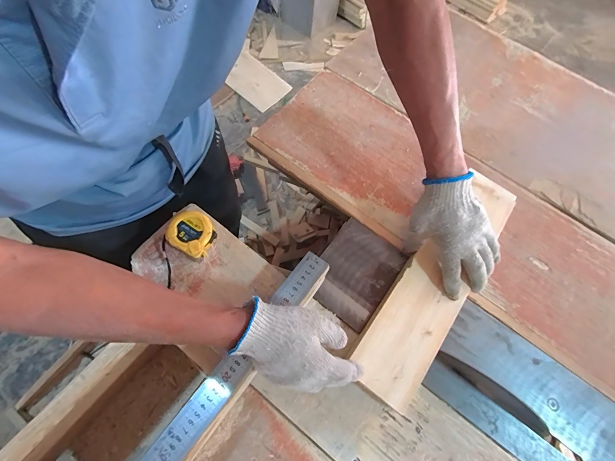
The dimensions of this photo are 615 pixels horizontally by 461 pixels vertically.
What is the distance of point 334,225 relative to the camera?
1307 mm

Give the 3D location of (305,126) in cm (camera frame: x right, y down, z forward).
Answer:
(-0.4, -20.3, 56.5)

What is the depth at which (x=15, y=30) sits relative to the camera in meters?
0.15

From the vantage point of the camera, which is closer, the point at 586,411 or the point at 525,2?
the point at 586,411

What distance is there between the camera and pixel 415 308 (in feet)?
1.39

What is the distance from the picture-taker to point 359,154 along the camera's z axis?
1.809ft

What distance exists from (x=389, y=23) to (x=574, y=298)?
506 millimetres

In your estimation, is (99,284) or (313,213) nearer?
(99,284)

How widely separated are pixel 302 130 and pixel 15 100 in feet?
1.42

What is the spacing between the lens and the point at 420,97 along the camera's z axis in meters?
0.37

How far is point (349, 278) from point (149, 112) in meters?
0.35

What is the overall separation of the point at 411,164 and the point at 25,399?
0.78 metres

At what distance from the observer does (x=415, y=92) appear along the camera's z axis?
14.47 inches

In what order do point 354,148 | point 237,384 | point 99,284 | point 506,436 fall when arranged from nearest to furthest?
1. point 99,284
2. point 237,384
3. point 506,436
4. point 354,148

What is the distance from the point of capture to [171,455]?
1.078 ft

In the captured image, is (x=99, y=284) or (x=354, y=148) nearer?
(x=99, y=284)

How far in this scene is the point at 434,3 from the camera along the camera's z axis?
30.8 centimetres

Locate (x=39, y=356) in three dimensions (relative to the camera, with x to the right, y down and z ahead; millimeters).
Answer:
(-995, 470, 1084)

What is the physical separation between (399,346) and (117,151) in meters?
0.41

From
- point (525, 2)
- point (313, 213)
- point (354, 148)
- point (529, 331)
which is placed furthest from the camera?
point (525, 2)

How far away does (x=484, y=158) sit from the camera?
566mm

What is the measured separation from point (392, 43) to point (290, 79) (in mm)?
1465

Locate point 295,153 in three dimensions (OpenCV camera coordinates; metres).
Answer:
(-0.021, -0.143, 0.538)
